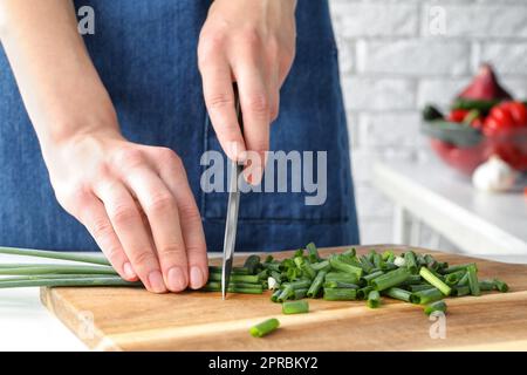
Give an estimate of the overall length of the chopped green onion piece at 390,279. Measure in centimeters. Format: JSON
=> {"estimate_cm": 2.9}
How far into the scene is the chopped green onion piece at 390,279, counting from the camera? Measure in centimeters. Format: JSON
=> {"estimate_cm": 101.6}
